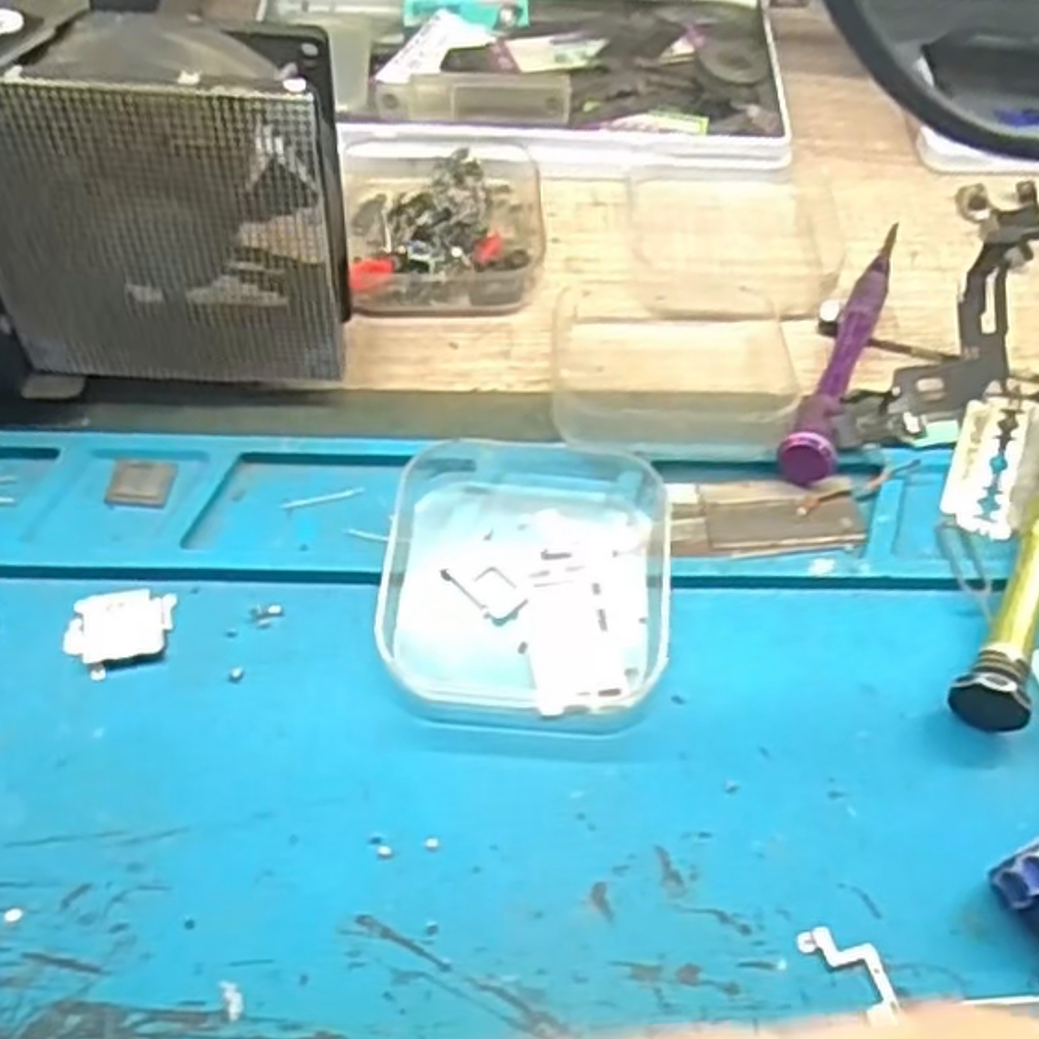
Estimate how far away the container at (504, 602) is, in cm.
25.0
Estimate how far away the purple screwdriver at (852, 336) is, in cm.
29.9
